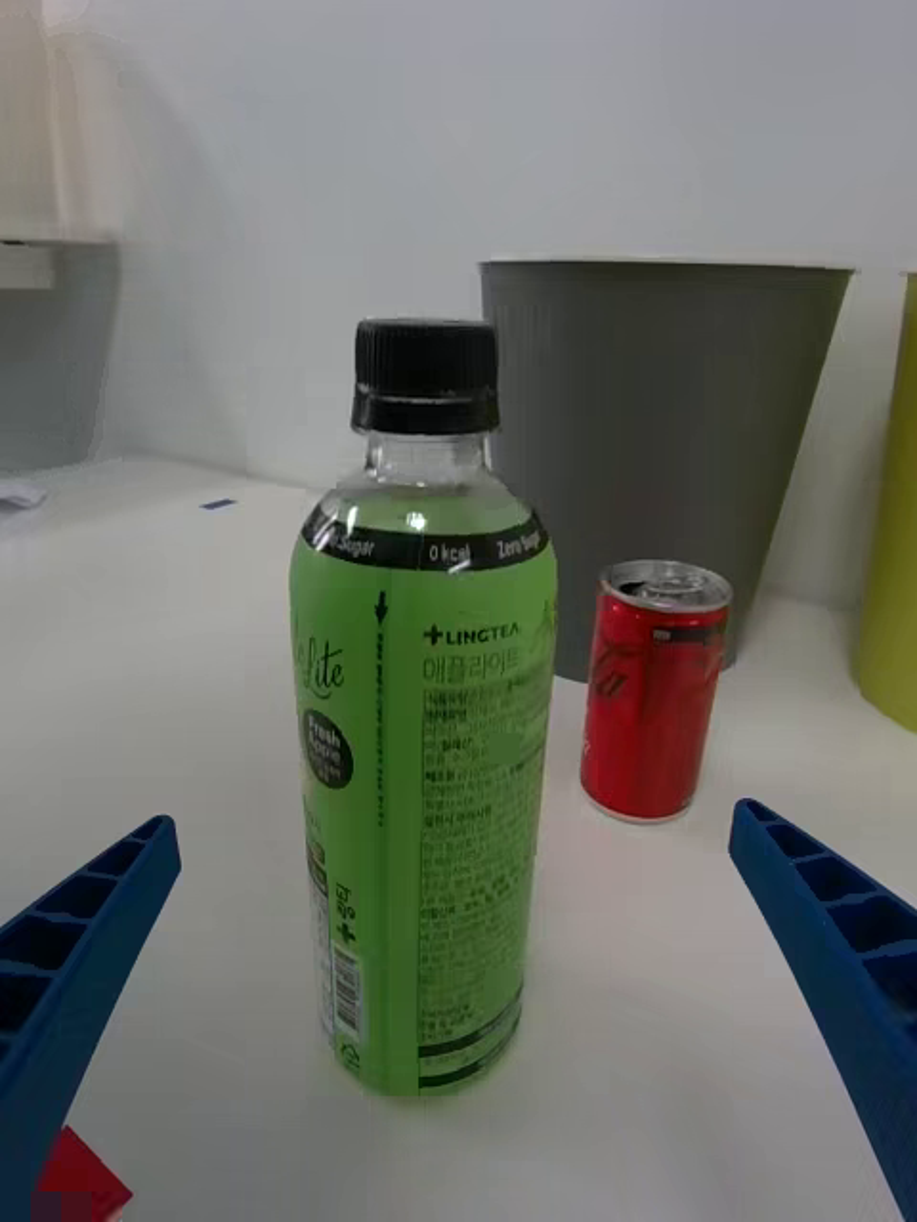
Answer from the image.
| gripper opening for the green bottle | 6 cm |
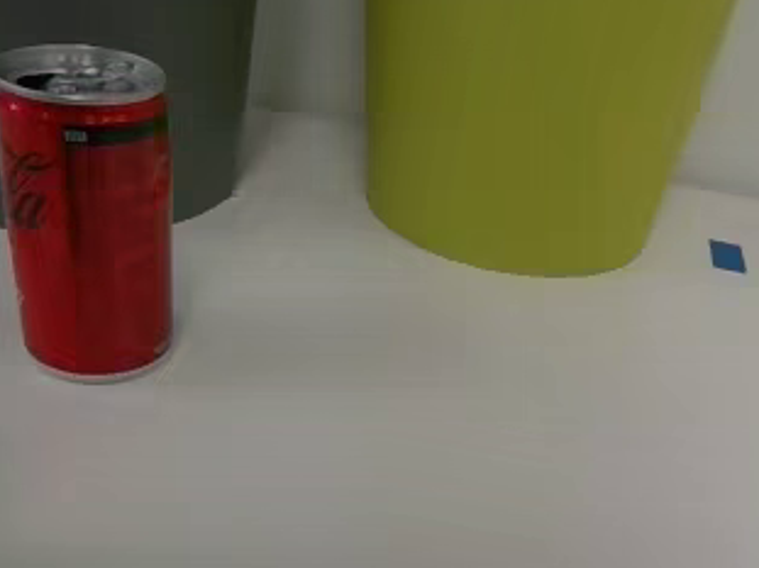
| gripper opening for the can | 5 cm |
